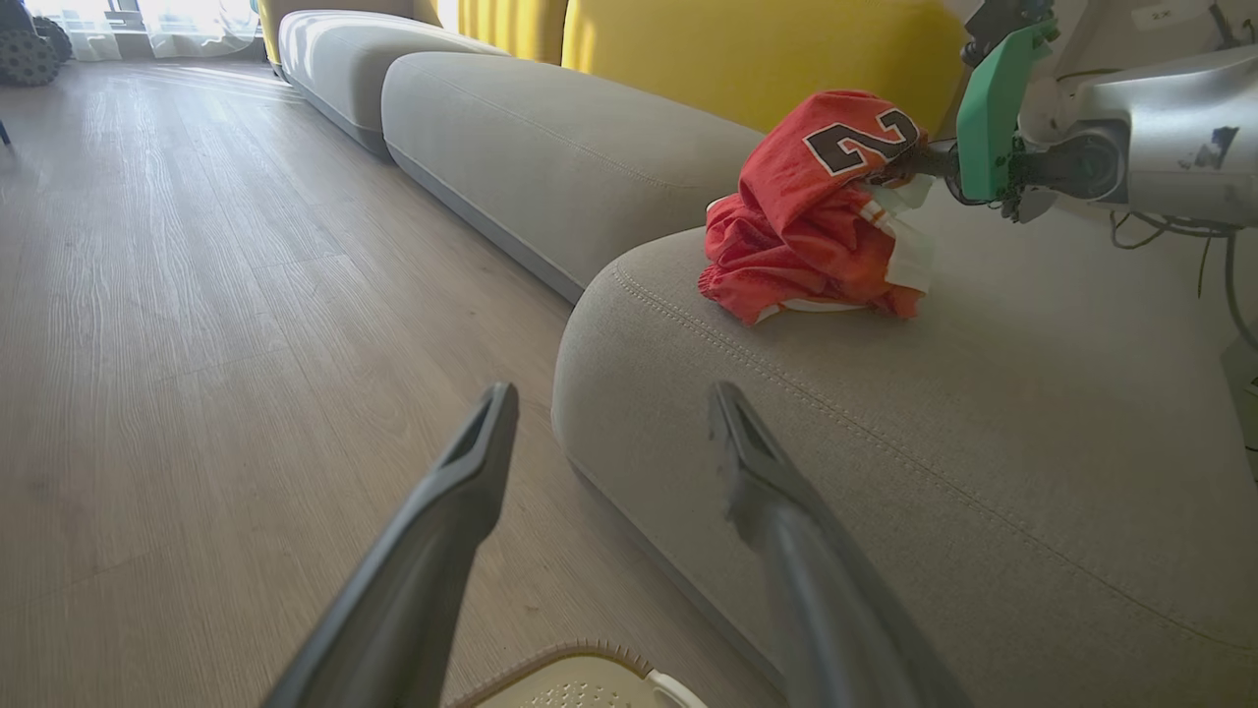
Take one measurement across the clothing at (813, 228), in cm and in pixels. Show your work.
Real span ≈ 16.6 cm
Edges: (809, 98), (817, 309)
Span in the image = √((817 − 809)² + (309 − 98)²) = 211 px
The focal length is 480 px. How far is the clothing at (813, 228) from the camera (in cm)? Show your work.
Depth = focal length × real span / span in the image = 480 × 16.6 / 211 = 37.8 cm
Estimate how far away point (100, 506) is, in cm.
52.8
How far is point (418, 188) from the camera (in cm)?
146.9
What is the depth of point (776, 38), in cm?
110.6
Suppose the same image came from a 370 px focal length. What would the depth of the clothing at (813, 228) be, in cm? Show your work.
Depth = focal length × real span / span in the image = 370 × 16.6 / 211 = 29.1 cm
